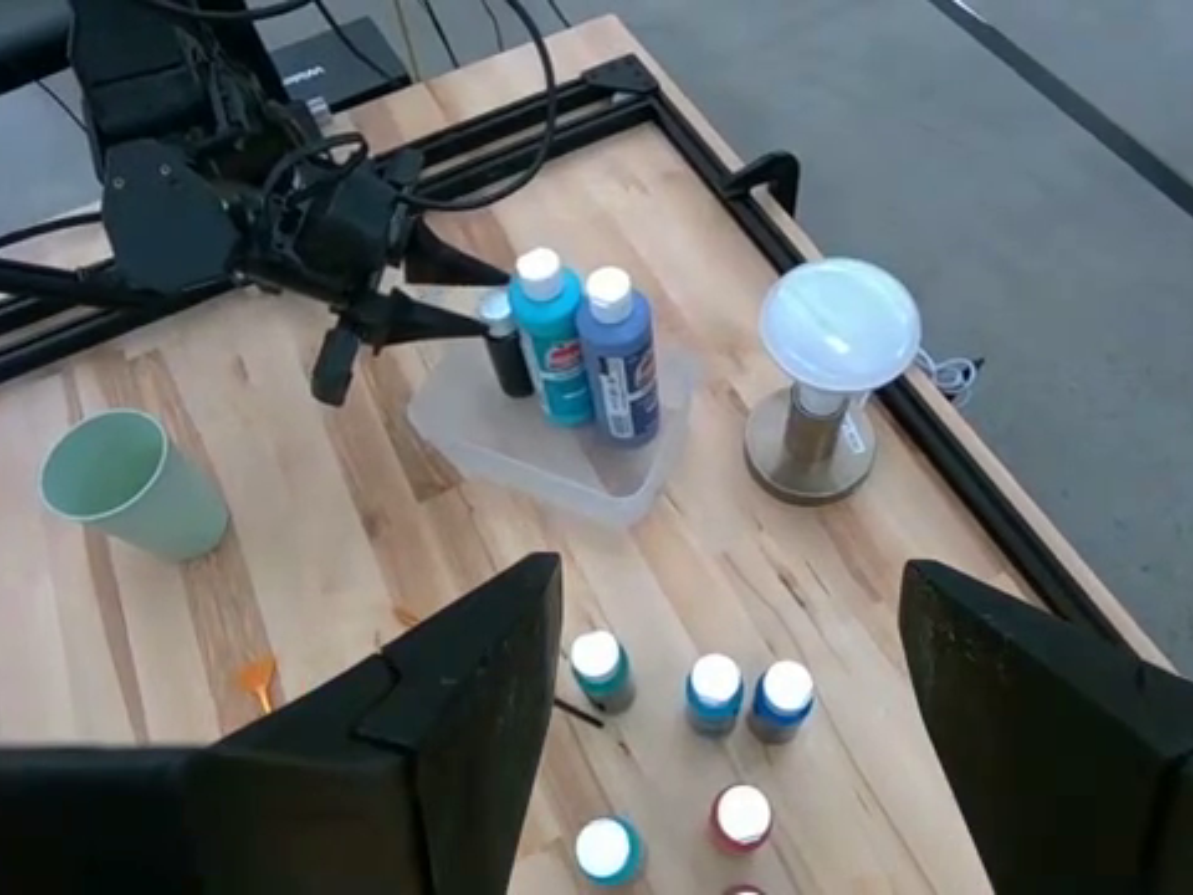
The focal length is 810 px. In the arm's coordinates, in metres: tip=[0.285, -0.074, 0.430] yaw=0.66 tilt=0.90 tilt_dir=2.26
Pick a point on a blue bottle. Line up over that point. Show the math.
Blue bottle: pixel (545, 287)
Spot straight below the gripper: (706, 856)
Error right in the image ≈ -0.095 m
Error up in the image ≈ 0.308 m
Image right, in the arm's axes = (cos(yaw), sin(yaw)) = (cos(0.66), sin(0.66)) = (0.790, 0.613)
Image up, in the arm's axes = (-sin(yaw), cos(yaw)) = (-0.613, 0.790)
Move = error right × image right + error up × image up = -0.095 × (0.790, 0.613) + 0.308 × (-0.613, 0.790) = (-0.264, 0.185) m
Target = tip + move = (0.285, -0.074) + (-0.264, 0.185) = (0.021, 0.111) m
Length of the move = √((-0.264)² + 0.185²) = 0.322 m
Lined up before moving (within 0.02 m)? 0.322 ≥ 0.02, so no
